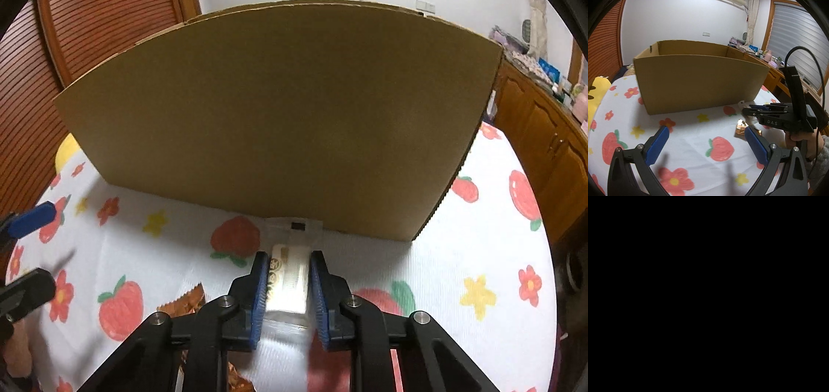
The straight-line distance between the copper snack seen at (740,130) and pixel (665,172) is 16 centimeters.
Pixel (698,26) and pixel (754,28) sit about 126 centimeters from each other.
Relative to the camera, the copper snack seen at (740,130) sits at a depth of 17 centimeters.
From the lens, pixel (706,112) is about 21 centimeters away.
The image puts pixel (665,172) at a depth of 10 centimeters.
